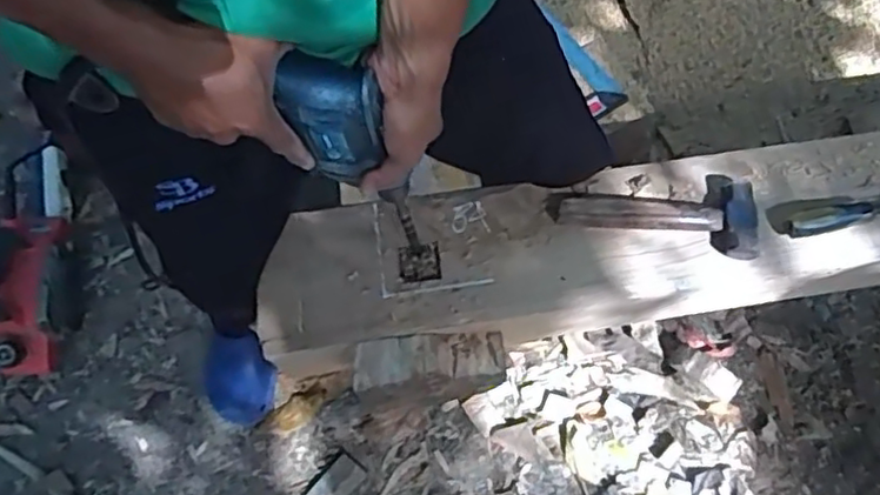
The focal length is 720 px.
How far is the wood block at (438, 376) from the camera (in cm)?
85.6
